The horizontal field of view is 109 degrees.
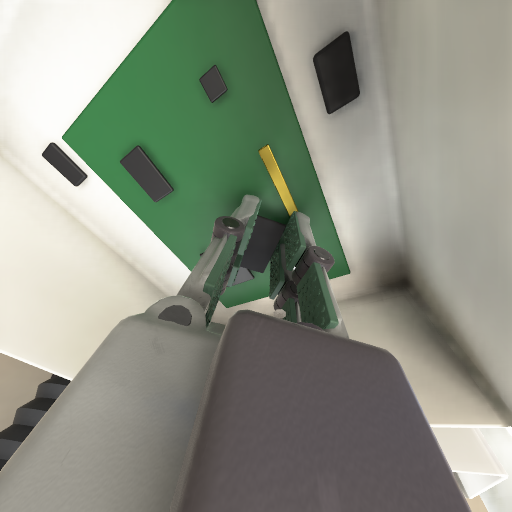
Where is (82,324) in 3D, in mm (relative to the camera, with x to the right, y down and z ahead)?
(-143, 56, 150)

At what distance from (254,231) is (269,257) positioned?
0.029 meters

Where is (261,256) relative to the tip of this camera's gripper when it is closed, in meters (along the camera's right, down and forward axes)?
(-0.002, 0.009, 0.026)

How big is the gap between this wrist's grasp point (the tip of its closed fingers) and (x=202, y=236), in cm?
6.5

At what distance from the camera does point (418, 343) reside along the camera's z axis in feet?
0.461

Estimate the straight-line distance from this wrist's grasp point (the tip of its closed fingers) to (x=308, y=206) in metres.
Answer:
0.045

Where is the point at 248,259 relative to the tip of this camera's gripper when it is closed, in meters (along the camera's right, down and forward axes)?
(-0.013, 0.012, 0.029)

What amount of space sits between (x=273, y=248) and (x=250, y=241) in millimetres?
20

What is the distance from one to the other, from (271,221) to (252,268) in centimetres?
5.1

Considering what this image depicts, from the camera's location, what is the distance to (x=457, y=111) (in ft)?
0.208

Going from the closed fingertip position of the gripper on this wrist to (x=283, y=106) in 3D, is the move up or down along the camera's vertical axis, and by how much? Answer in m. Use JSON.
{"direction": "up", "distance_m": 0.078}

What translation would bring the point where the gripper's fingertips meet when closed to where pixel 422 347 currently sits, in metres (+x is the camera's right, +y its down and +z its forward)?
(0.119, 0.078, 0.002)

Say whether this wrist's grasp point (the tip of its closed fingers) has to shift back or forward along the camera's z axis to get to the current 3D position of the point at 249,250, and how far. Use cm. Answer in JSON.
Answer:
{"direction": "forward", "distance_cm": 2.3}

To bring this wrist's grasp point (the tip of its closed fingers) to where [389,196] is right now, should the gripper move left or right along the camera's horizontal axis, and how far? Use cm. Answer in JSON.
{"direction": "right", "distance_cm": 9.1}

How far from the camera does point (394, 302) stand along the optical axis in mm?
171

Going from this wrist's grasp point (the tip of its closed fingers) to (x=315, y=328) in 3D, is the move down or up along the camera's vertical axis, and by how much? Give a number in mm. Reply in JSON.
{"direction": "down", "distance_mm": 22}

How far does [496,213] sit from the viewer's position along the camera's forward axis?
0.209 feet

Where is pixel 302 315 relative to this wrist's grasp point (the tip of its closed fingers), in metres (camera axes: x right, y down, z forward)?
(0.016, 0.037, -0.049)

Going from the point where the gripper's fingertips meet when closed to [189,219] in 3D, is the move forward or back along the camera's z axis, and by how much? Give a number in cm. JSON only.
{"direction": "forward", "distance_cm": 2.3}

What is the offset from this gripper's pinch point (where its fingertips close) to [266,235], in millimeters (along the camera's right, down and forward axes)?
(2, -8, 12)
